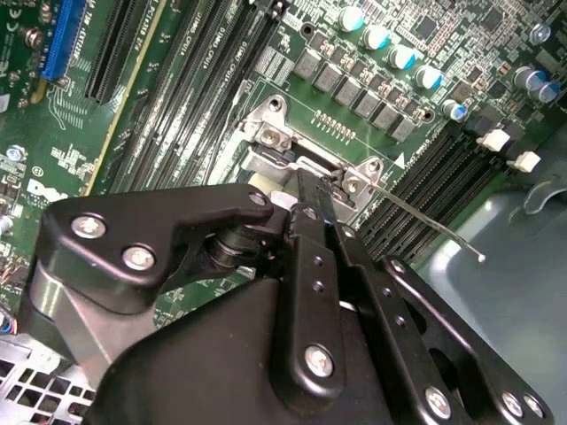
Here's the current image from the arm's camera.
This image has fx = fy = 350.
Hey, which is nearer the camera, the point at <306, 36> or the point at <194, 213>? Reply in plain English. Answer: It looks like the point at <194, 213> is nearer.
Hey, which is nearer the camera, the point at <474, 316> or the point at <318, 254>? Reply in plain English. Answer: It looks like the point at <318, 254> is nearer.
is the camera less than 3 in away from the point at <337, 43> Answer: no
